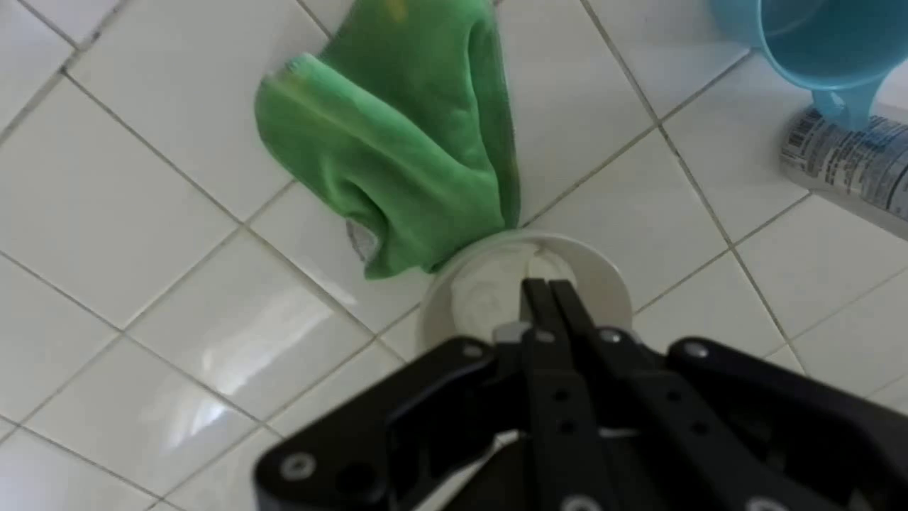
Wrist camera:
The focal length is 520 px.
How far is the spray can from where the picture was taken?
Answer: 0.260 m
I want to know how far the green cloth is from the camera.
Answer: 0.257 m
